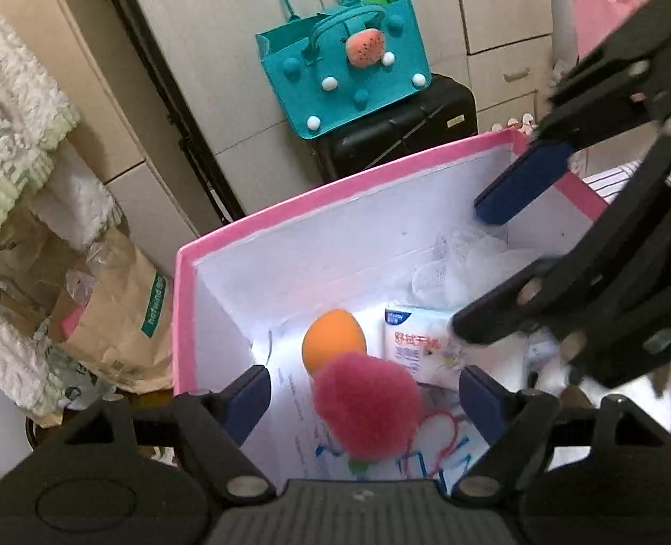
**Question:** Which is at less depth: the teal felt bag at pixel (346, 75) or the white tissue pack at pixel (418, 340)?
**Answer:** The white tissue pack.

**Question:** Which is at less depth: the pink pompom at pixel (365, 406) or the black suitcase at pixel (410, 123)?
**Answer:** The pink pompom.

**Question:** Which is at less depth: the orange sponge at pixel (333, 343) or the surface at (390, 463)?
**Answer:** The surface at (390, 463).

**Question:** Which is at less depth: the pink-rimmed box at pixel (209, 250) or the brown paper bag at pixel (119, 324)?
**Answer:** The pink-rimmed box.

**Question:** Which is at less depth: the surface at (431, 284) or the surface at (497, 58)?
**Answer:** The surface at (431, 284).

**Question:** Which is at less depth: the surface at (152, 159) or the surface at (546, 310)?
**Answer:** The surface at (546, 310).

